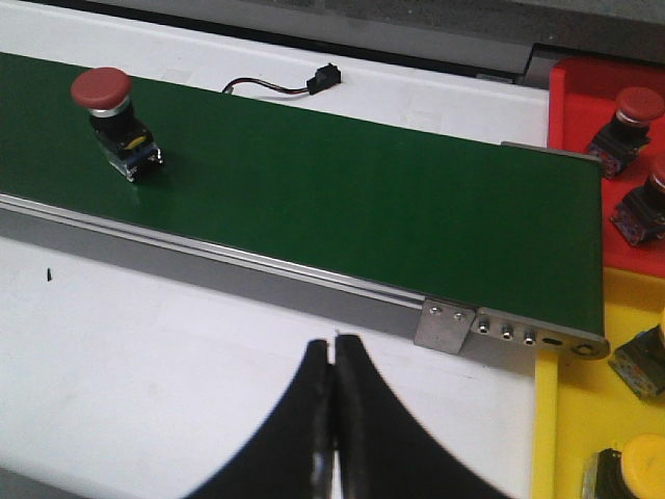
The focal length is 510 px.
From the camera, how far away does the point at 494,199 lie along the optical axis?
0.376 metres

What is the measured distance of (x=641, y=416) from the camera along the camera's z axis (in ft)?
1.157

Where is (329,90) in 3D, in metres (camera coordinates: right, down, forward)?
(0.000, -0.158, 0.554)

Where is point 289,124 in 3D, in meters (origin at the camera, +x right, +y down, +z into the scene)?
(-0.033, -0.094, 0.424)

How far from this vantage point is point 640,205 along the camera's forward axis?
409mm

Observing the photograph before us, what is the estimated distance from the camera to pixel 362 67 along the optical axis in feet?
1.892

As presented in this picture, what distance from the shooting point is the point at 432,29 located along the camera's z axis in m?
0.536

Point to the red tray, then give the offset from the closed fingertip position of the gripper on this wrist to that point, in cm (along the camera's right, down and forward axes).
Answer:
(582, 87), offset (25.8, -18.6, 41.6)

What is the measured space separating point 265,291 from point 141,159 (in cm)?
13.8

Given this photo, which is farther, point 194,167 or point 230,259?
point 194,167

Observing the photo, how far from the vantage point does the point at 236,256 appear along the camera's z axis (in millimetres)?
356

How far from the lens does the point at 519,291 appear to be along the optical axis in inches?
13.05

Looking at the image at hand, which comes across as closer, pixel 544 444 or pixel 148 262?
pixel 544 444

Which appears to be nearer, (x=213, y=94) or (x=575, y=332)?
(x=575, y=332)

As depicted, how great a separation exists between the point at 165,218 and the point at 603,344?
299mm

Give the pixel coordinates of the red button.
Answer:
(109, 104)

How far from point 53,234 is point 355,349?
0.426 metres

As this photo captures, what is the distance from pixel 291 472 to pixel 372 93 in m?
0.522

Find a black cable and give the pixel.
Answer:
[284, 89]

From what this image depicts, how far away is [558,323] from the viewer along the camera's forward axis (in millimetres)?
318
